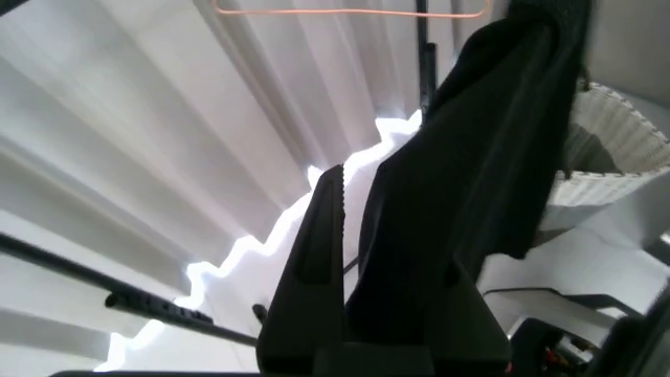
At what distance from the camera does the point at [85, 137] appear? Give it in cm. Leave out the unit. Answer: 80.5
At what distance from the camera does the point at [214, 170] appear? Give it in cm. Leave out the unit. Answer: 105.6
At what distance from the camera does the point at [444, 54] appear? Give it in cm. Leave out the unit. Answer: 134.3
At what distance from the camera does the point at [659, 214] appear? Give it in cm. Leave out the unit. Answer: 106.1
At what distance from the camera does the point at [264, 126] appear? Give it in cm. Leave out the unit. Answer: 106.5
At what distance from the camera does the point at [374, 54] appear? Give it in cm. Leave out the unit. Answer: 114.0
